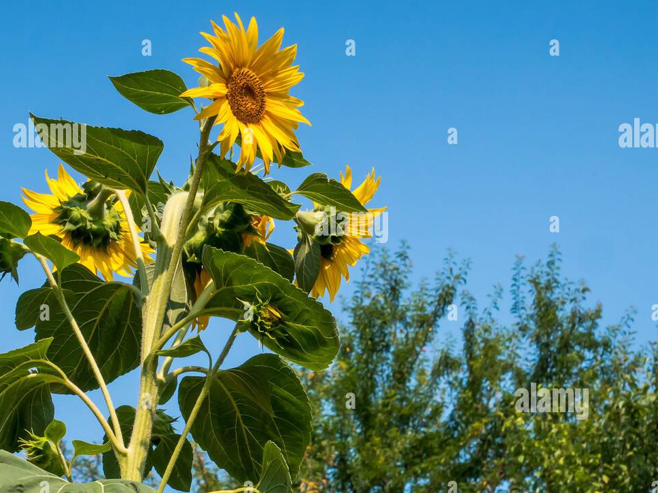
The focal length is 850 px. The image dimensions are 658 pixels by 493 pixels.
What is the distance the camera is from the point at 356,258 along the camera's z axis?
2071mm

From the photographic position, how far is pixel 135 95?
5.67 ft

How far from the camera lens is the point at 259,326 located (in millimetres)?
1627

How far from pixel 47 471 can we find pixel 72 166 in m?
0.58

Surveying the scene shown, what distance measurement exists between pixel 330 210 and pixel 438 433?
13091 mm

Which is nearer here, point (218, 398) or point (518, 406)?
point (218, 398)

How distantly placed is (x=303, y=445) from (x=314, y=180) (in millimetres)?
583

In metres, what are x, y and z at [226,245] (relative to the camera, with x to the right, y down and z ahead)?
(-0.22, 0.00, 1.86)

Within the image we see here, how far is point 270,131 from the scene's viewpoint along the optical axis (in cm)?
182

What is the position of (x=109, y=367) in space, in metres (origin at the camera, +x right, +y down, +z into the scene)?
(-0.52, 0.29, 2.02)

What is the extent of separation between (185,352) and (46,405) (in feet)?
1.40

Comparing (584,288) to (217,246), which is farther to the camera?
(584,288)

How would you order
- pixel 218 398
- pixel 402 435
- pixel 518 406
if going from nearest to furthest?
pixel 218 398 → pixel 518 406 → pixel 402 435

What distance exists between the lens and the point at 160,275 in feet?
5.54

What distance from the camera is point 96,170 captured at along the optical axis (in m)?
1.71

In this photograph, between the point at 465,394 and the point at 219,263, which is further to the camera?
the point at 465,394

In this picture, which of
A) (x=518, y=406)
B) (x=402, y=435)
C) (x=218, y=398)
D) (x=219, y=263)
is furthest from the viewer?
(x=402, y=435)

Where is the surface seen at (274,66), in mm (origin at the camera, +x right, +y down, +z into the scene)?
(-116, -383, 1824)

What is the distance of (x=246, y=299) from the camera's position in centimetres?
163

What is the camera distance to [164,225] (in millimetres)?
1754

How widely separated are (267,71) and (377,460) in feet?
39.6

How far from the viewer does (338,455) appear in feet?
45.3

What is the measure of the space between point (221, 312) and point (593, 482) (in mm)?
8321
